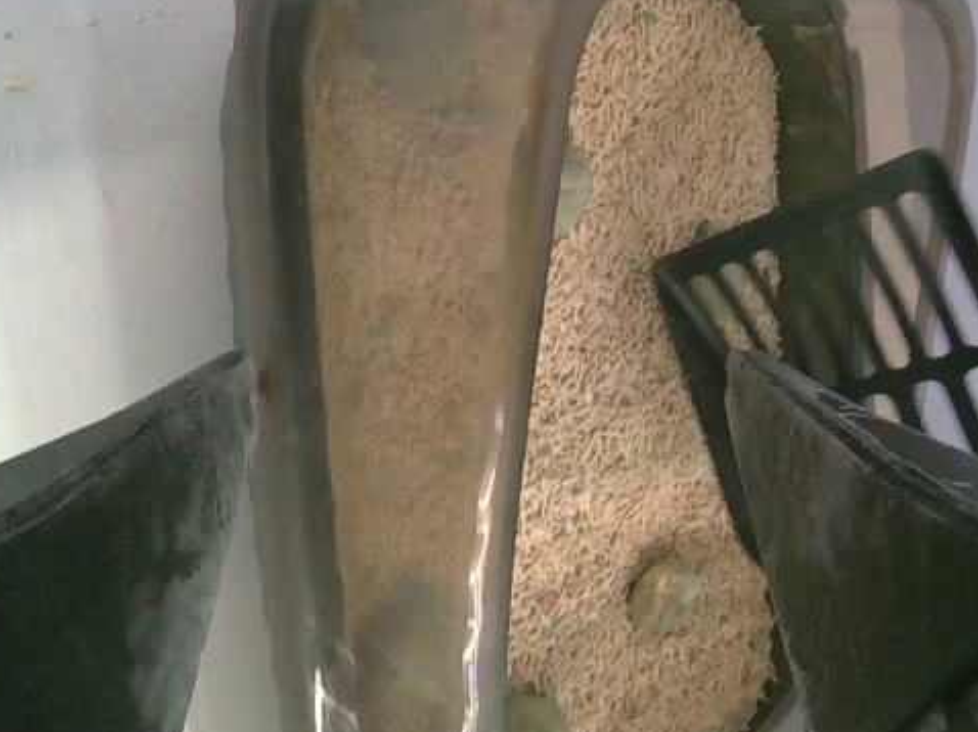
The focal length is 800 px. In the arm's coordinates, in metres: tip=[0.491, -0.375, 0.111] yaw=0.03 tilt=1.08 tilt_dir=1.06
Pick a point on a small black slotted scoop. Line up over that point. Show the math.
Small black slotted scoop: at (852, 250)
Going straight down, the gripper lands at: (489, 372)
Error right in the picture ≈ 0.135 m
Error up in the picture ≈ 0.023 m
Picture right, in the arm's axes = (cos(yaw), sin(yaw)) = (cos(0.03), sin(0.03)) = (1.000, 0.030)
Picture up, in the arm's axes = (-sin(yaw), cos(yaw)) = (-0.030, 1.000)
Move = error right · picture right + error up · picture up = 0.135 · (1.000, 0.030) + 0.023 · (-0.030, 1.000) = (0.134, 0.027) m
Target = tip + move = (0.491, -0.375) + (0.134, 0.027) = (0.625, -0.348) m
Distance to move = √(0.134² + 0.027²) = 0.137 m
Already lined up (within 0.02 m)? 0.137 ≥ 0.02, so no
